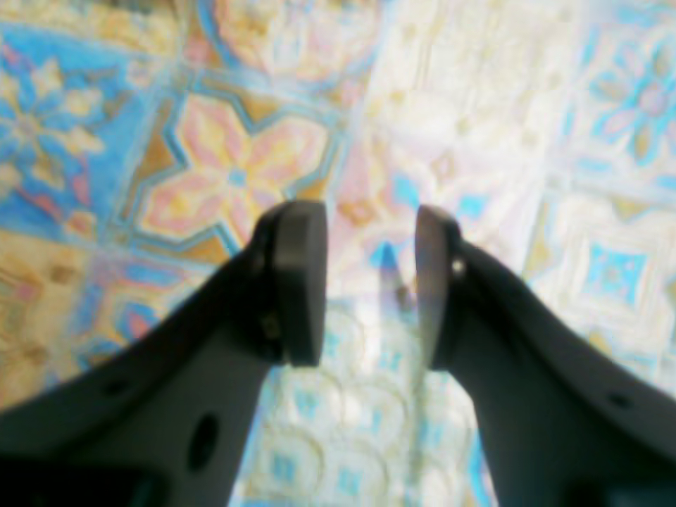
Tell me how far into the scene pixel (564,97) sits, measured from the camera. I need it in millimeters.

179

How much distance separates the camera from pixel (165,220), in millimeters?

170

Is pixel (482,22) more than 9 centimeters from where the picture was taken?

yes

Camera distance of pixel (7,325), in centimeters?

17

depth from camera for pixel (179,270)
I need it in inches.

7

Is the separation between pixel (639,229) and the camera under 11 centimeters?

no

